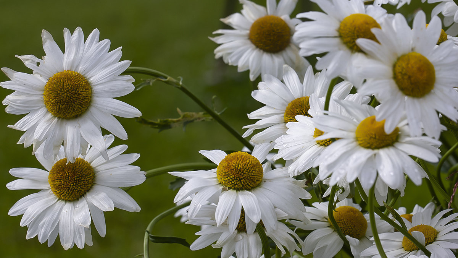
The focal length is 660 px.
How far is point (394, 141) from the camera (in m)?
0.25
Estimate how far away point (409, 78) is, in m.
0.24
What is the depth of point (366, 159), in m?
0.24
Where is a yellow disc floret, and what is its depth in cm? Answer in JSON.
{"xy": [67, 94], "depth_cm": 30.5}
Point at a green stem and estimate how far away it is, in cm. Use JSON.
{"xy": [192, 97], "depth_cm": 37.5}
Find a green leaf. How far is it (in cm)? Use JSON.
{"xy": [178, 120], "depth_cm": 38.0}
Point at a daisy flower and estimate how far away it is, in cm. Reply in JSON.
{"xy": [242, 189], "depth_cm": 29.4}
